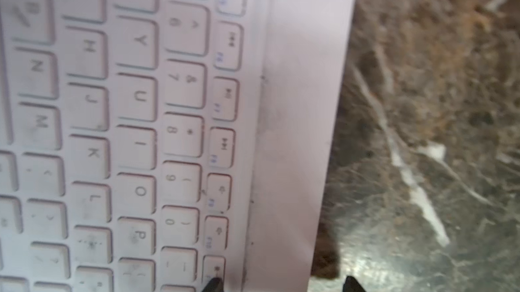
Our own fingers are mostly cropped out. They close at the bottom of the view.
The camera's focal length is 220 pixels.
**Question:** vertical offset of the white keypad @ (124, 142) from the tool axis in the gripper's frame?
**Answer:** It's 59 mm up in the gripper's frame.

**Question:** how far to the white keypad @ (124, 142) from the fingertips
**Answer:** Looks like 81 mm.

